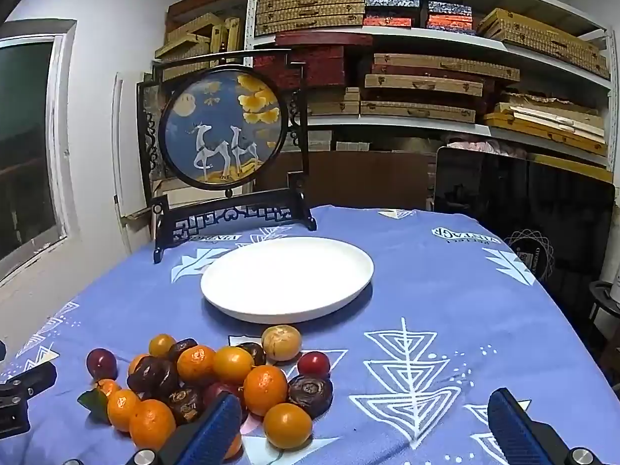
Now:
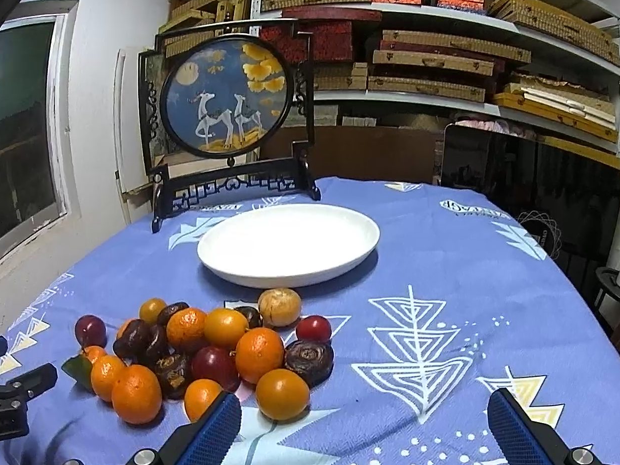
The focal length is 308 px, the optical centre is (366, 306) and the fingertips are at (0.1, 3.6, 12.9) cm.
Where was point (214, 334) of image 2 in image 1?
[223, 370]
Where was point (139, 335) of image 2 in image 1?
[152, 371]
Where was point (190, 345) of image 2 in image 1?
[200, 380]
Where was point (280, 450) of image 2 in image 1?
out of view
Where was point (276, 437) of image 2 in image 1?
[284, 464]
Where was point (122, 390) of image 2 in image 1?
[140, 423]
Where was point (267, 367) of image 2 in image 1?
[273, 401]
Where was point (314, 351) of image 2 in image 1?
[315, 385]
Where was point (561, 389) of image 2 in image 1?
[547, 411]
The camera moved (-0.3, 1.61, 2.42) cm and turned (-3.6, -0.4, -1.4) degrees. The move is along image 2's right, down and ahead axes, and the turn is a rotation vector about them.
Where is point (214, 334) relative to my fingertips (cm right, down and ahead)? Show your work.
In image 1: (223, 370)
Lens distortion: too large to triangulate
Depth by eye ≈ 23.3 cm
Right of the camera ≈ -12.7 cm
Down from the camera ≈ 2.3 cm
From the fingertips = (right, down, depth) - fingertips = (-12.7, 2.3, 23.3) - (0.1, 3.6, 12.9) = (-12.8, -1.3, 10.4) cm
Is that point where the fingertips would close? no
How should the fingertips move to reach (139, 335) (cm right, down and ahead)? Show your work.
In image 1: (152, 371)
Lens distortion: too large to triangulate
Depth by eye ≈ 21.3 cm
Right of the camera ≈ -19.8 cm
Down from the camera ≈ 2.6 cm
From the fingertips = (right, down, depth) - fingertips = (-19.8, 2.6, 21.3) - (0.1, 3.6, 12.9) = (-19.9, -1.0, 8.4) cm
Is that point where the fingertips would close? no
